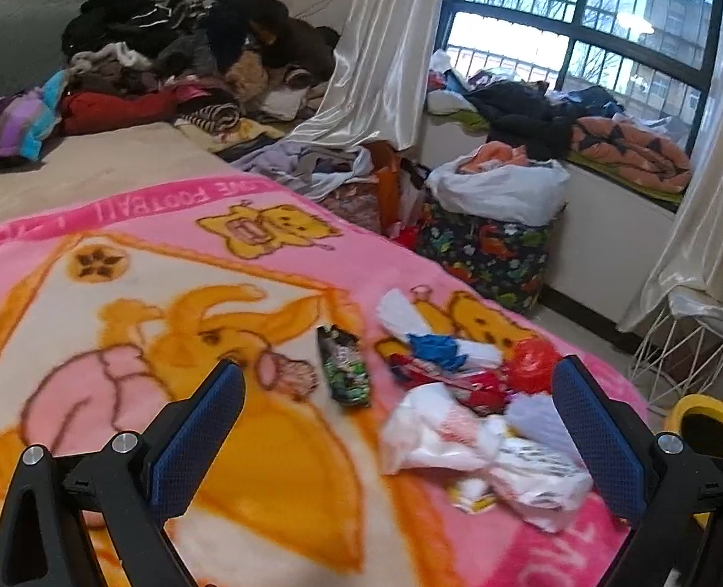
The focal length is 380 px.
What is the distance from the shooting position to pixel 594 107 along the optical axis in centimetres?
128.6

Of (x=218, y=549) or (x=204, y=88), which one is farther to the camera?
(x=204, y=88)

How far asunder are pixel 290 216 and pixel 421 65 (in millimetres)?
1305

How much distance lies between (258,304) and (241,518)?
249 mm

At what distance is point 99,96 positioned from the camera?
0.95 meters

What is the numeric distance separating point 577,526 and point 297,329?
329mm

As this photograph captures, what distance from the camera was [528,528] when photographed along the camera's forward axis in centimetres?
22.9

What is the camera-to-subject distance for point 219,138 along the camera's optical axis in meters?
1.41

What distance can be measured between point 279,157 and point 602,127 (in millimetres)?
1334

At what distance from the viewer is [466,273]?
1310 mm

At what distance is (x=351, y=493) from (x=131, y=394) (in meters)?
0.19

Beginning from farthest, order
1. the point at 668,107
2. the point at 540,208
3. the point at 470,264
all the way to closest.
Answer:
1. the point at 668,107
2. the point at 470,264
3. the point at 540,208

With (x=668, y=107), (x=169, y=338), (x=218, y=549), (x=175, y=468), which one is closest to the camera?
(x=175, y=468)

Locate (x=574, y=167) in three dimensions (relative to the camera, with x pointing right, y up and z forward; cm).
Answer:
(88.0, 51.6, 132.0)

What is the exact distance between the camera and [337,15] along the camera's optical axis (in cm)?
169.8

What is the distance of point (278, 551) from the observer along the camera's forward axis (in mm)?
194

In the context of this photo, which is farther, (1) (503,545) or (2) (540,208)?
(2) (540,208)

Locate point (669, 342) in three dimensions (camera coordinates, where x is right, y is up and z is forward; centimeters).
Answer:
(114.2, -21.7, 105.8)

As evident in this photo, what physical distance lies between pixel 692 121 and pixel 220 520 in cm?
250.5

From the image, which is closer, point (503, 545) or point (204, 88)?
point (503, 545)

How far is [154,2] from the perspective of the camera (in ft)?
3.87

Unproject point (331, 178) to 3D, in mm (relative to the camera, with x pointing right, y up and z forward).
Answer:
(-115, 421, 1336)

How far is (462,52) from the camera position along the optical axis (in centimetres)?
213.1
